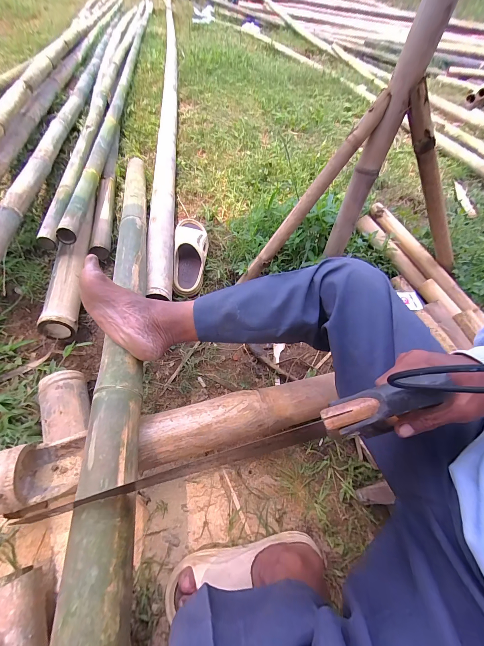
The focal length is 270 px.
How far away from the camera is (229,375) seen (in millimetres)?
707

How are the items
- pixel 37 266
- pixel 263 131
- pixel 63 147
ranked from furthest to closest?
pixel 263 131 → pixel 63 147 → pixel 37 266

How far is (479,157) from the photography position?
4.157ft

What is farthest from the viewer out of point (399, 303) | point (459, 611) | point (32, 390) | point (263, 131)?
point (263, 131)

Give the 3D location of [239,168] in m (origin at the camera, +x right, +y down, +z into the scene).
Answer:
(-0.011, -0.652, 1.120)

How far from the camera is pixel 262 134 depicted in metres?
1.308

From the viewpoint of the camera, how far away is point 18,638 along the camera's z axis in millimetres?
323

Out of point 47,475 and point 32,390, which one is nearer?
point 47,475

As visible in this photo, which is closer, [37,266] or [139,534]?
[139,534]

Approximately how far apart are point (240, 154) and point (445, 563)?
1376 mm

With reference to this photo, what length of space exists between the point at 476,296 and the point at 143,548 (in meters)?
1.070

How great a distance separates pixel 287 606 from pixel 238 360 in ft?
1.665

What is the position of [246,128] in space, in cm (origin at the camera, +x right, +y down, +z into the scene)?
(2.3, -95.4, 130.2)

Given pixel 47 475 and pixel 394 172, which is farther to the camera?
pixel 394 172

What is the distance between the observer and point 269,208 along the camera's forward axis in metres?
0.863

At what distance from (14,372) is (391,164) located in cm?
158.0

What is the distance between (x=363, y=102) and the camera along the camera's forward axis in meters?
1.505

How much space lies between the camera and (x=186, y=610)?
0.294 m

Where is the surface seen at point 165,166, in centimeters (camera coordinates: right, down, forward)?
(-30.2, -61.5, 104.7)

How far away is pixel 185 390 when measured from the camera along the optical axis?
67.4cm

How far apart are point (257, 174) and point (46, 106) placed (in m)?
1.040

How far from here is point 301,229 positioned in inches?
31.84

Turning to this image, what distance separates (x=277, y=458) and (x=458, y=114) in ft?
6.818
